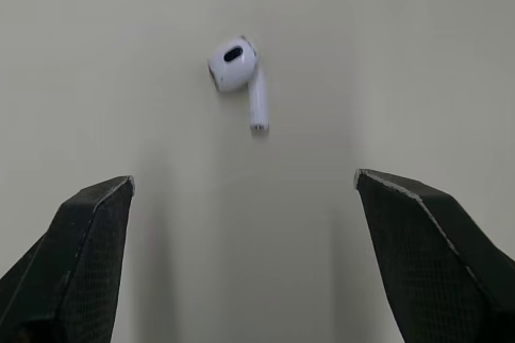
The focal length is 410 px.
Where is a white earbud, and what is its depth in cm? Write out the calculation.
Location: (234, 64)
Opposite edges: (226, 44), (261, 131)
Size in the image = √((261 - 226)² + (131 - 44)²) = 94 px
Real size ≈ 2.9 cm
Distance from the camera = focal length × real size / size in the image = 410 × 2.9 / 94 = 12.6 cm
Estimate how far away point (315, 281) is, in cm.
12.6
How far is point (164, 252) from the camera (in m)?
0.13
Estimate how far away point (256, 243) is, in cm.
12.8
